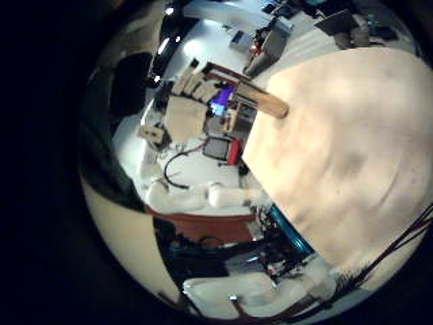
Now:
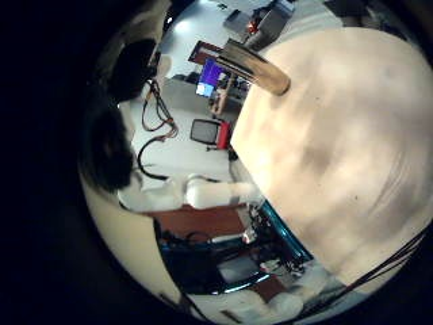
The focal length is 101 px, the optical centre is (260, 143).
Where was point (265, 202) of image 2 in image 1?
[273, 206]
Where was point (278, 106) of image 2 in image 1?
[280, 127]
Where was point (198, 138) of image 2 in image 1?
[211, 154]
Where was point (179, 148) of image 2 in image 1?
[192, 163]
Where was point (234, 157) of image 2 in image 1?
[245, 171]
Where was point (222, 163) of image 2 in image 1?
[233, 177]
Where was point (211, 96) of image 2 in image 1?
[222, 116]
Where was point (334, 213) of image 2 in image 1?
[324, 206]
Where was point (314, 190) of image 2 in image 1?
[307, 189]
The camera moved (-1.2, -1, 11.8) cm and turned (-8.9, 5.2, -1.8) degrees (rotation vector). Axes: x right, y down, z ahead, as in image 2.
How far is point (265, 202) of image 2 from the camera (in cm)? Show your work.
In image 1: (273, 206)
Lens distortion: too large to triangulate
Estimated depth: about 43.3 cm
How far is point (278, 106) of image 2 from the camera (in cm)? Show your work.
In image 1: (280, 127)
Lens distortion: small
Corrected for the turn = (280, 127) rotated by (8.9, -5.2, 1.8) degrees = (272, 111)
Shift in x = 272 - 278 = -6 px, too small to triangulate
Estimated depth: about 40.8 cm
